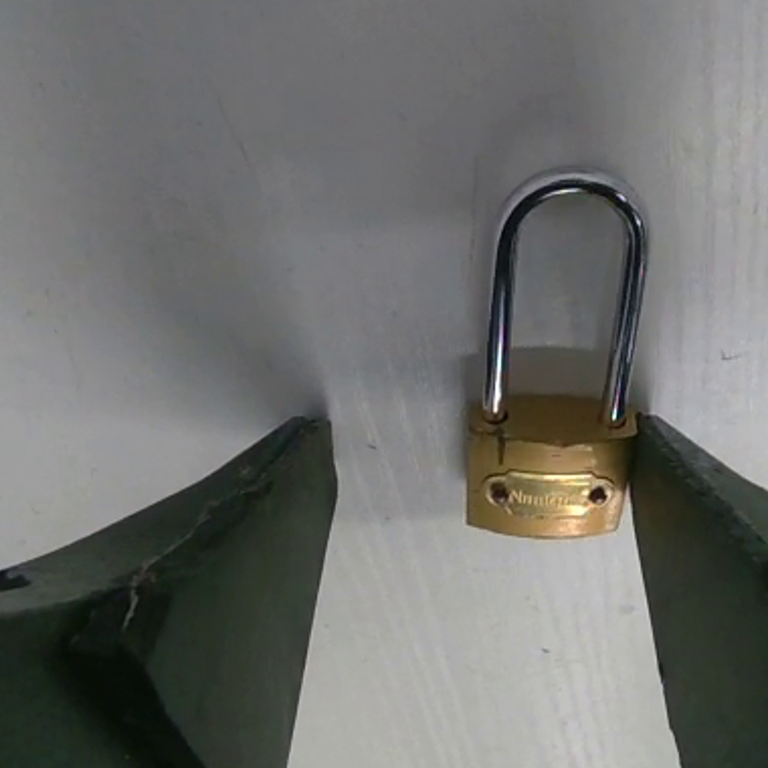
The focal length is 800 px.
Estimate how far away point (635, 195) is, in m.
0.121
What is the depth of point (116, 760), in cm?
6.4
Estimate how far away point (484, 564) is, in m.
0.175
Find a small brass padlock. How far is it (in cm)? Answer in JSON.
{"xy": [548, 465], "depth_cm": 13.9}
